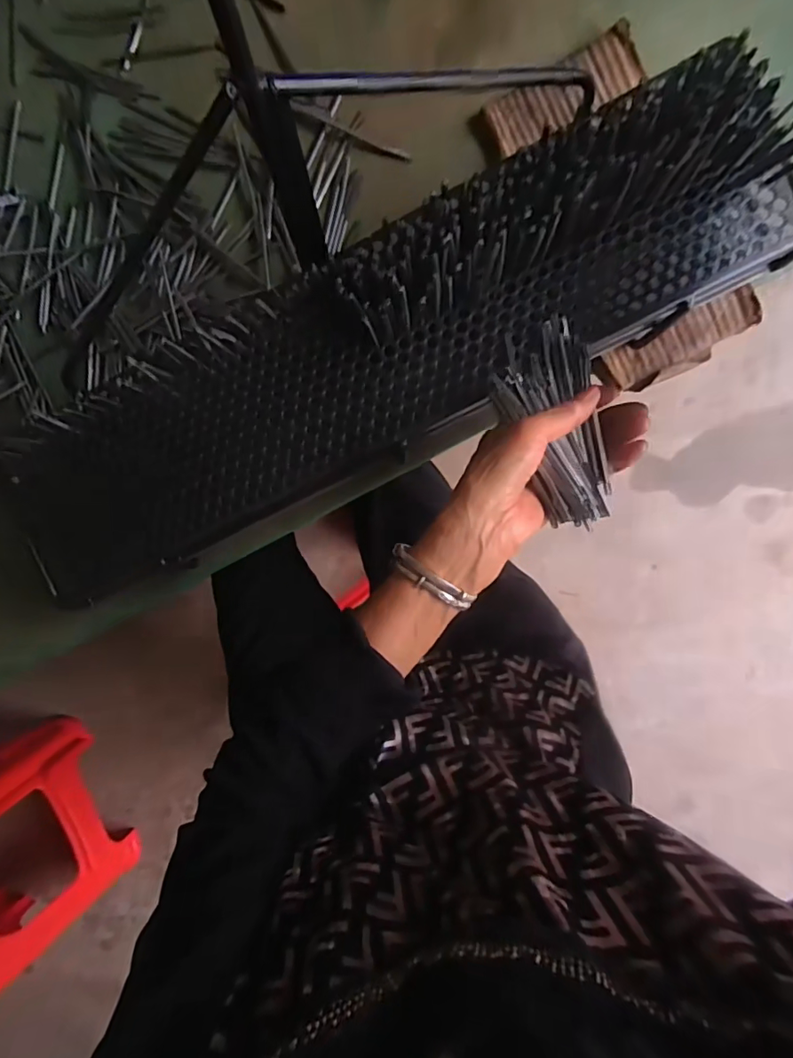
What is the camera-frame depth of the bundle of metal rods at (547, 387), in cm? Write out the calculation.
Edge pixels: (506, 339), (592, 524)
Real size parallel to the image plane ≈ 13.8 cm
Size in pixels = √((592 − 506)² + (524 − 339)²) = 204 px
Focal length ≈ 510 px
Distance = focal length × real size / size in pixels = 510 × 13.8 / 204 = 34.5 cm
